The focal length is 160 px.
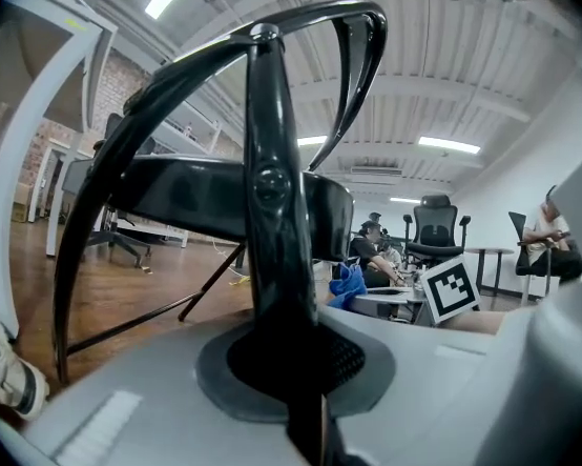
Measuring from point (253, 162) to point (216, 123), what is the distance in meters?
2.844

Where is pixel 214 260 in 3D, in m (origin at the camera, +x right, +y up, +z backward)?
(-0.879, -0.323, -1.718)

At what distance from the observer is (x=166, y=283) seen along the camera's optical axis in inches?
28.75

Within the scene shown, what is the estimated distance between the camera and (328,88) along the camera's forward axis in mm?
1976

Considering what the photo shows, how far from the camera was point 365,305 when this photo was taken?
0.225 meters

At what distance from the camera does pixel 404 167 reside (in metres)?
3.708

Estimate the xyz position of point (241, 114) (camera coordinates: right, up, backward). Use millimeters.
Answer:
(-1010, 2404, -2643)

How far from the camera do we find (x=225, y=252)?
2.422m

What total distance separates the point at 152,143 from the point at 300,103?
2.630 m

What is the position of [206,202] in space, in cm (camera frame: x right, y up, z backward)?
(-4.7, 1.7, -8.0)

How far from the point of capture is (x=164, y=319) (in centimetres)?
43.7

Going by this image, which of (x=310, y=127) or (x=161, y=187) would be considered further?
(x=310, y=127)

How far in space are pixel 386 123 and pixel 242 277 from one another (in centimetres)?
374.1

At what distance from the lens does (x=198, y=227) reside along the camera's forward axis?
0.271ft

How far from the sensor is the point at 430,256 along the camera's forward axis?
1.102m

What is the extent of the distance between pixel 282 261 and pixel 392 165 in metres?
5.046

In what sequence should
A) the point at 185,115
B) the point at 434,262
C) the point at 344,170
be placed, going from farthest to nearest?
the point at 344,170, the point at 185,115, the point at 434,262

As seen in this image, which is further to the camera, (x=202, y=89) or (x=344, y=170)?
(x=344, y=170)

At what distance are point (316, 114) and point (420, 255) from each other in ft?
10.122

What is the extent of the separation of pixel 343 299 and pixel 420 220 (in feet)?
6.535

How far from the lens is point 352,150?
3511 millimetres

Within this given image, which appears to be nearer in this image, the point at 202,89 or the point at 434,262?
the point at 434,262

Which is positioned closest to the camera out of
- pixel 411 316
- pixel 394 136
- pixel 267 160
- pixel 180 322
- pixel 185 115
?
pixel 267 160
